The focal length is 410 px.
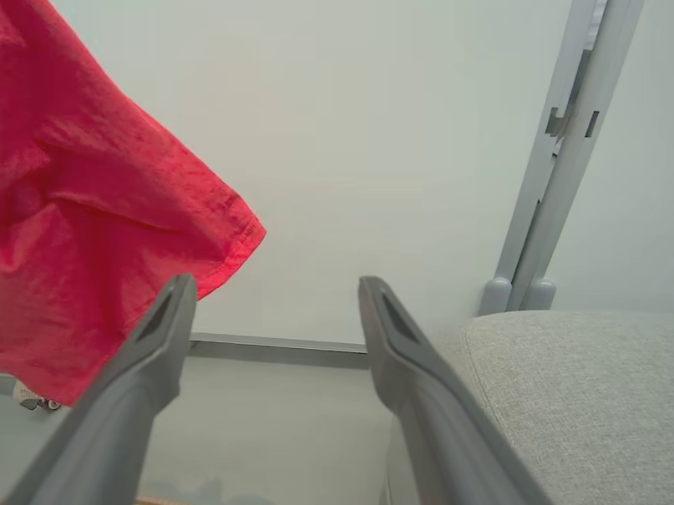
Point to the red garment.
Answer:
(20, 172)

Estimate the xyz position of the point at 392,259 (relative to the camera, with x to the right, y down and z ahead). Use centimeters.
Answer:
(8.7, 1.1, 69.7)

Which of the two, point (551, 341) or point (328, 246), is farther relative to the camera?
point (328, 246)

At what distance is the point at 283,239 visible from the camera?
670mm

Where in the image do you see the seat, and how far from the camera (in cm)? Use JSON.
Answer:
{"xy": [630, 406], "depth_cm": 32.0}

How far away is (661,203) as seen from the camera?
67.2cm

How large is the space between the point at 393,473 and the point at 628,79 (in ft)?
1.900

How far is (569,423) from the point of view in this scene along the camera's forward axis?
0.312 metres

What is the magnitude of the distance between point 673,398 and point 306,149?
0.474 m

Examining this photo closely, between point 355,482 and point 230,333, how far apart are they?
326 millimetres

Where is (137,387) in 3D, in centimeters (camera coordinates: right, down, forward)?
(-3.7, 2.6, 7.1)

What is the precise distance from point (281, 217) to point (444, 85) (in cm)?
29.4

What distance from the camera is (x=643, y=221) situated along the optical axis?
0.684 m

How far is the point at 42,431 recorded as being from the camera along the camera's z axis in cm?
60.2

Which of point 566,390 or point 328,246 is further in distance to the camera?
point 328,246

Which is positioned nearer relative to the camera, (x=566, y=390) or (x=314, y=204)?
(x=566, y=390)

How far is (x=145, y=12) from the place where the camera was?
50.4 centimetres

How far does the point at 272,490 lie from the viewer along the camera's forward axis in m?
0.583

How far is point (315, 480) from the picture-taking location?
0.607 m
